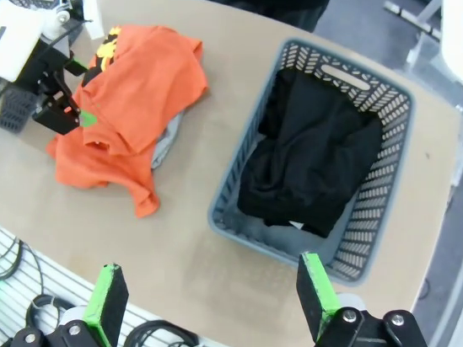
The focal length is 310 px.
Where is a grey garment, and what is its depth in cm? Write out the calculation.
Position in the image: (166, 139)
Endpoints: (151, 168), (179, 112)
Size in pixels = √((179 - 151)² + (168 - 112)²) = 63 px
Real size ≈ 10.5 cm
Distance = focal length · real size / size in pixels = 310 · 10.5 / 63 = 51.7 cm
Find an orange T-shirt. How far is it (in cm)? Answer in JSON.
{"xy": [144, 76], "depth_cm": 45.8}
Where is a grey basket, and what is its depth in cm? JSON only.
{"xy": [348, 251], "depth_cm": 43.6}
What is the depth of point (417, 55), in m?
1.279
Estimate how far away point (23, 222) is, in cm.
52.0
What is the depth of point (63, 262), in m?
0.508
